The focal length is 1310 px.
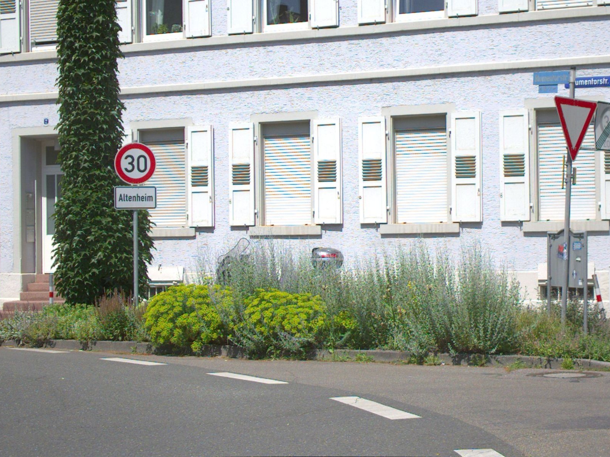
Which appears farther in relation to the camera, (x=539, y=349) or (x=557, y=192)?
(x=557, y=192)

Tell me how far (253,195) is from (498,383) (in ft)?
38.2

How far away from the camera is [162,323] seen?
16838mm

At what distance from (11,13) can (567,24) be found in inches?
441

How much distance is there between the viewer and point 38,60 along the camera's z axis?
25.9 metres

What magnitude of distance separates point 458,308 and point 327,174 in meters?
8.94

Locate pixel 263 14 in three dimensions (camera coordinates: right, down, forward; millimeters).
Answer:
(-764, -3907, 23996)

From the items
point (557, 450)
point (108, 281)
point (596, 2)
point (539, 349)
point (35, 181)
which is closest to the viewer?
point (557, 450)

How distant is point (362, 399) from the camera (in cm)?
1144

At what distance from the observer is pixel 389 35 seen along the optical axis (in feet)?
75.4

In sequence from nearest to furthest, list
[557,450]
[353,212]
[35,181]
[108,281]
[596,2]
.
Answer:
[557,450] < [108,281] < [596,2] < [353,212] < [35,181]

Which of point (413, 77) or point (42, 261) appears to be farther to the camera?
point (42, 261)

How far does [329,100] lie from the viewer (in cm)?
2350

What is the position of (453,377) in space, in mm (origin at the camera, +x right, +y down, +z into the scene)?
(1545, 1542, 13545)

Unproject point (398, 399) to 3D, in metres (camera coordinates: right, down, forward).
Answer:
(0.81, 1.48, 11.35)

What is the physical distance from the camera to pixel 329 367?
49.8 ft

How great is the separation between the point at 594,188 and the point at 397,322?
7.18 metres

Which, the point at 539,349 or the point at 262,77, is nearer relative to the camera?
the point at 539,349

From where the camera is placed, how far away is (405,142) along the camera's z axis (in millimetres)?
22980

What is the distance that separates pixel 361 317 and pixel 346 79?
27.4ft

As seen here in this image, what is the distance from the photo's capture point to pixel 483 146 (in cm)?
2228

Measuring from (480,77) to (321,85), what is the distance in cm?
296

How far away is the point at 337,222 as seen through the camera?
76.5 feet
